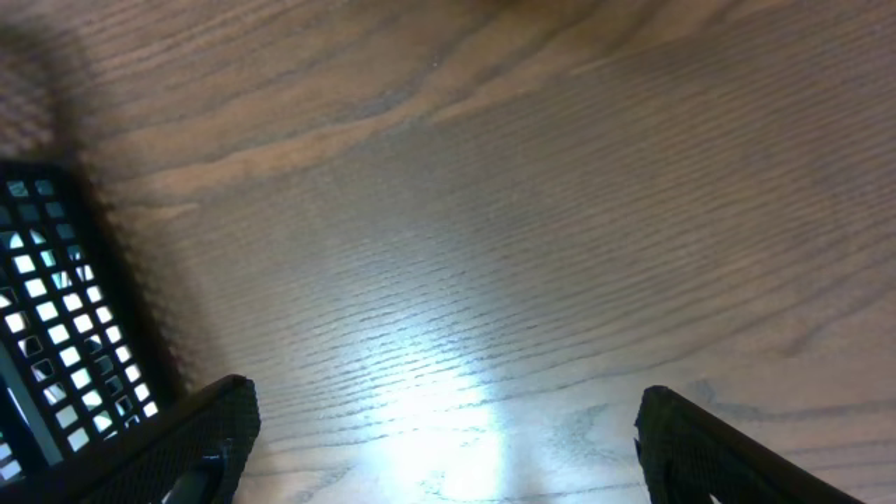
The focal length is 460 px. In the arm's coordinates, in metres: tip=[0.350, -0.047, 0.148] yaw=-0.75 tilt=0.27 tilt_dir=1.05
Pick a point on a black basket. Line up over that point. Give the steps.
Black basket: at (88, 377)
Spot straight below the gripper: (463, 264)
Offset right in the picture ≈ -0.187 m
Offset up in the picture ≈ -0.052 m
Picture right, in the arm's axes = (cos(yaw), sin(yaw)) = (cos(-0.75), sin(-0.75)) = (0.732, -0.682)
Picture up, in the arm's axes = (-sin(yaw), cos(yaw)) = (0.682, 0.732)
Move = offset right · picture right + offset up · picture up = -0.187 · (0.732, -0.682) + (-0.052) · (0.682, 0.732) = (-0.172, 0.089) m
Target = tip + move = (0.350, -0.047) + (-0.172, 0.089) = (0.178, 0.042) m
Length of the move = √((-0.172)² + 0.089²) = 0.194 m
Lined up already (within 0.02 m)? 0.194 ≥ 0.02, so no
